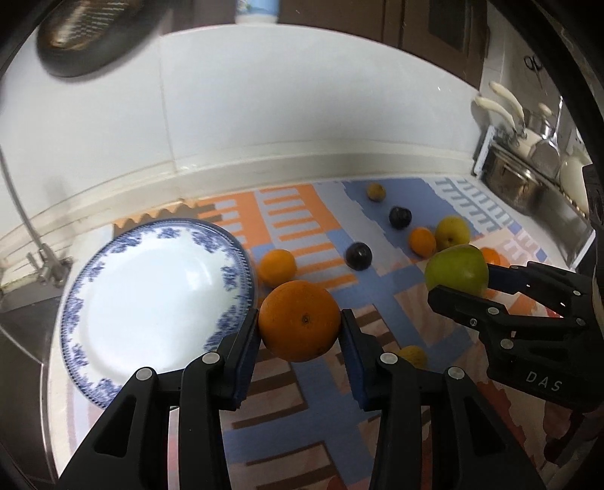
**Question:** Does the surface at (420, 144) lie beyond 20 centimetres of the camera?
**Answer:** yes

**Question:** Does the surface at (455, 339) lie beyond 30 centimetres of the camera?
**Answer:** no

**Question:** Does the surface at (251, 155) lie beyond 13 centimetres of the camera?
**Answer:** yes

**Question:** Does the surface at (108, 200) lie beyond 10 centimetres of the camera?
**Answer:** yes

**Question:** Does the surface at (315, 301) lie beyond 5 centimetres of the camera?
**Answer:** yes

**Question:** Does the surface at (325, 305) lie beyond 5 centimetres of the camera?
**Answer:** yes

